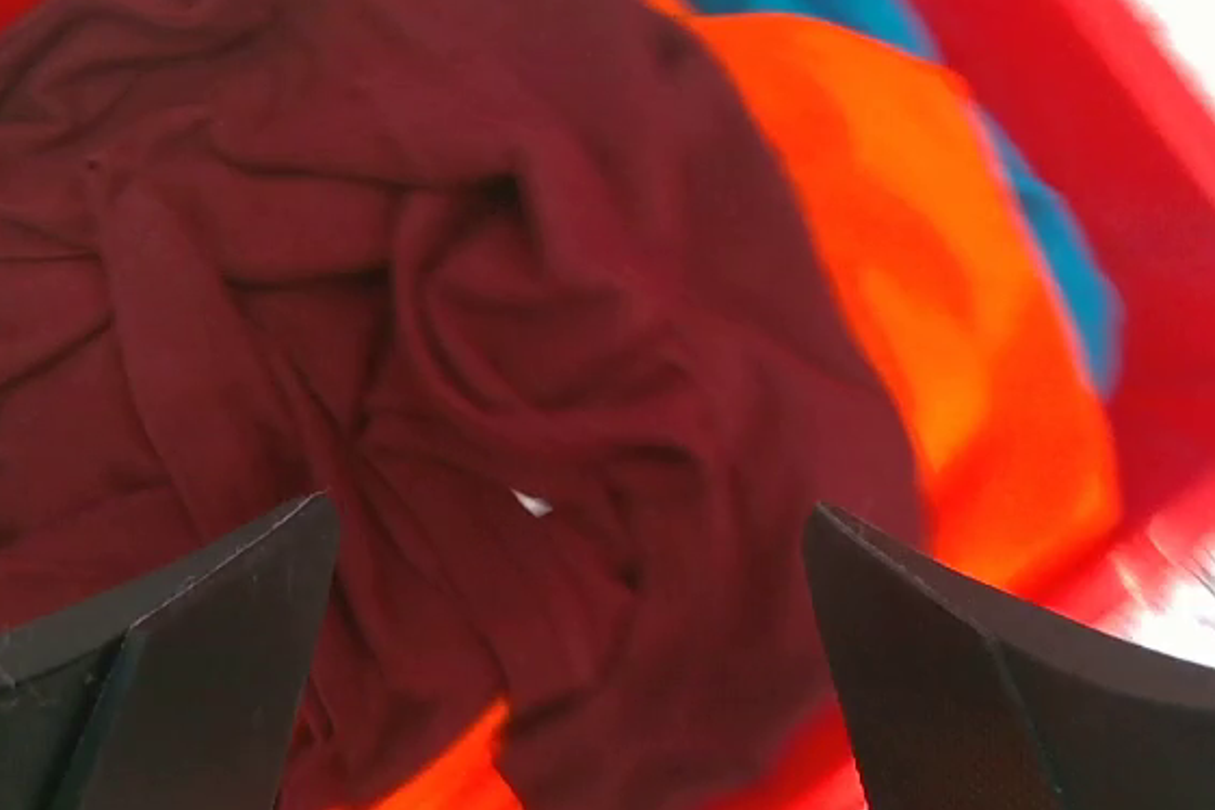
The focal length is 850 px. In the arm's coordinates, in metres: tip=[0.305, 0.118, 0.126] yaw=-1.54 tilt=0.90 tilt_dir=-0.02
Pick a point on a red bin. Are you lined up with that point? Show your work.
Red bin: pixel (1023, 9)
Spot straight below the gripper: (551, 499)
Error right in the picture: about 0.120 m
Error up in the picture: about 0.124 m
Picture right, in the arm's axes = (cos(yaw), sin(yaw)) = (cos(-1.54), sin(-1.54)) = (0.031, -1.000)
Picture up, in the arm's axes = (-sin(yaw), cos(yaw)) = (1.000, 0.031)
Move = error right * picture right + error up * picture up = 0.120 * (0.031, -1.000) + 0.124 * (1.000, 0.031) = (0.128, -0.116) m
New position = tip + move = (0.305, 0.118) + (0.128, -0.116) = (0.433, 0.002) m
Distance to move = sqrt(0.128^2 + (-0.116)^2) = 0.173 m
Lined up (within 0.02 m)? 0.173 >= 0.02, so no
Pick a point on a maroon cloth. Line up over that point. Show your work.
Maroon cloth: pixel (362, 204)
Spot straight below the gripper: (551, 499)
Error right in the picture: about -0.045 m
Error up in the picture: about 0.070 m
Picture right, in the arm's axes = (cos(yaw), sin(yaw)) = (cos(-1.54), sin(-1.54)) = (0.031, -1.000)
Picture up, in the arm's axes = (-sin(yaw), cos(yaw)) = (1.000, 0.031)
Move = error right * picture right + error up * picture up = -0.045 * (0.031, -1.000) + 0.070 * (1.000, 0.031) = (0.069, 0.047) m
New position = tip + move = (0.305, 0.118) + (0.069, 0.047) = (0.374, 0.165) m
Distance to move = sqrt(0.069^2 + 0.047^2) = 0.083 m
Lined up to begin with (within 0.02 m)? 0.083 >= 0.02, so no
